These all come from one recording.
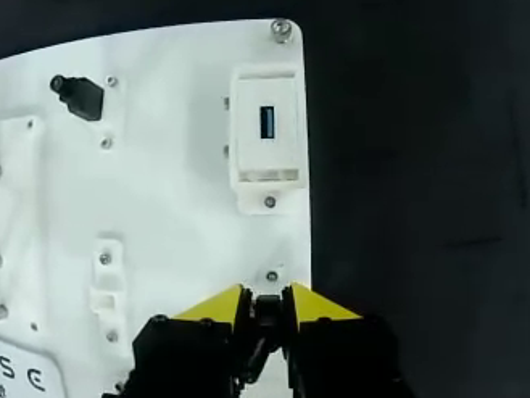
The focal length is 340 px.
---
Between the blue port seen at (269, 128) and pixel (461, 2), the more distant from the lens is pixel (461, 2).
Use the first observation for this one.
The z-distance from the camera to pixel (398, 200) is 0.143 meters.
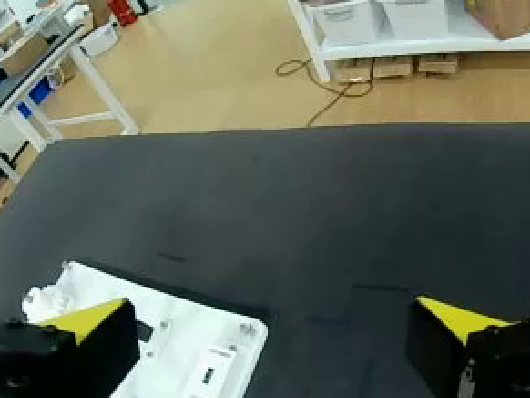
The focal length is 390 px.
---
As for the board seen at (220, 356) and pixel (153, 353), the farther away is pixel (153, 353).
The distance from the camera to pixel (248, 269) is 0.344 meters.
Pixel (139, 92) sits 2.387 meters from the camera.
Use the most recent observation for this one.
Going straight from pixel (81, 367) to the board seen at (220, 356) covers 0.206 meters.
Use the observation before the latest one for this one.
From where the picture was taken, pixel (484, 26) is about 0.143 meters away.
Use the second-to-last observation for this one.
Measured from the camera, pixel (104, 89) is 0.148 meters away.
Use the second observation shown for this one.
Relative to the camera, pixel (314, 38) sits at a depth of 1.538 meters.
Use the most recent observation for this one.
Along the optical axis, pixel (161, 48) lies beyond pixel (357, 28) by 1.325 meters.
